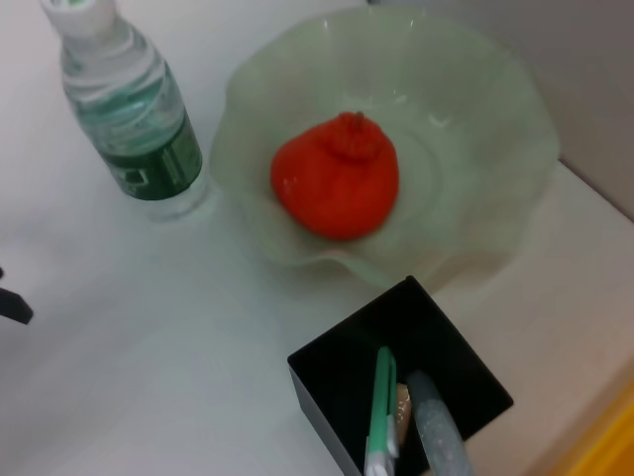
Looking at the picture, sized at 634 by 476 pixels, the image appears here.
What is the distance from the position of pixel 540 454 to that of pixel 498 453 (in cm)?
2.4

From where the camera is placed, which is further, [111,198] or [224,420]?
[111,198]

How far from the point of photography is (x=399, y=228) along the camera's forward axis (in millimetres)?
412

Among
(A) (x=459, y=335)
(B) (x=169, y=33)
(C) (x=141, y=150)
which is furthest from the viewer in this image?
(B) (x=169, y=33)

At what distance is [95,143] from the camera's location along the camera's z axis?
35.0 centimetres

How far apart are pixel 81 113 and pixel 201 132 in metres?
0.135

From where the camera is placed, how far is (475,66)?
1.378 ft

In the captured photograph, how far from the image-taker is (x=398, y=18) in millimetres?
430

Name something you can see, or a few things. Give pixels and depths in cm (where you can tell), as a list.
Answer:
- grey stick (436, 437)
- holder (331, 392): 26.0 cm

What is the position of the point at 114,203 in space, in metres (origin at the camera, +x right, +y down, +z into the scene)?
(-0.150, -0.025, 0.431)

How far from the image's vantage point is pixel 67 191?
1.430 ft

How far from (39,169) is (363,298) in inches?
10.14

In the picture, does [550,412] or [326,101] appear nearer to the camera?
[550,412]

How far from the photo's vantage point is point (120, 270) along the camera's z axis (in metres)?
0.407

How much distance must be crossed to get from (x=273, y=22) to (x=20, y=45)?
0.211m

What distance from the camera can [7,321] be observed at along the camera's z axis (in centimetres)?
39.2

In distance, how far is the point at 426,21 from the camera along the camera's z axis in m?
0.429

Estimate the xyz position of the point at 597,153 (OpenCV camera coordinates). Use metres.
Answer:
(0.185, -0.058, 0.408)
